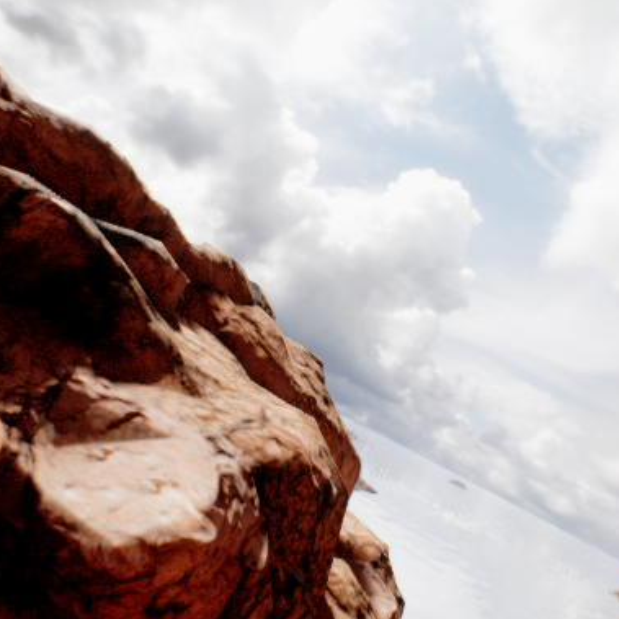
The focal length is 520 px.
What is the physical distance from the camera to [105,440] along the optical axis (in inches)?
660

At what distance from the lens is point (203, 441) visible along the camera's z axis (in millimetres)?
18905

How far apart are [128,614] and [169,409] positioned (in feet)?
23.6

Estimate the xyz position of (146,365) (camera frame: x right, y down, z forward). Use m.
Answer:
(-6.32, 2.11, 20.64)

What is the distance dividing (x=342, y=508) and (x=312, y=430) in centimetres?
372

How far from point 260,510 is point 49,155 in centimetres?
1776

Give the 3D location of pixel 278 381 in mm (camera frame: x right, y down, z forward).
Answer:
(-2047, 4692, 35009)

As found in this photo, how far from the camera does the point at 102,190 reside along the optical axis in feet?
82.8

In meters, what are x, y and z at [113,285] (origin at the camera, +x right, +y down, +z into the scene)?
(-7.75, -1.01, 20.96)

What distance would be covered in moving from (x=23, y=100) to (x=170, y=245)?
987 centimetres

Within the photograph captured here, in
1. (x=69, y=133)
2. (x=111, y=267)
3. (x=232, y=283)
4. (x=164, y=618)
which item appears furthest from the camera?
(x=232, y=283)

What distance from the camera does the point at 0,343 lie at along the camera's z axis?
52.7 feet

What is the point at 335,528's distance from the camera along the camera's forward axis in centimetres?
2360

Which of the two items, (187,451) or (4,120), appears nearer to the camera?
(187,451)

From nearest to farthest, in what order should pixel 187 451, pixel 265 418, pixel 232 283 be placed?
pixel 187 451 → pixel 265 418 → pixel 232 283

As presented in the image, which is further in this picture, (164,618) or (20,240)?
(20,240)

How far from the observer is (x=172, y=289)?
27034 millimetres

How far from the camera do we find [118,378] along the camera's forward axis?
750 inches

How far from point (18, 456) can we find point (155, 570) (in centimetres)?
461

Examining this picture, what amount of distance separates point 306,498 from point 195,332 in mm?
12397

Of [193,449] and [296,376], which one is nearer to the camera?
[193,449]

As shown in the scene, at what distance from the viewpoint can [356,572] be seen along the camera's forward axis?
42.9 metres

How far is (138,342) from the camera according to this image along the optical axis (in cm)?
2092
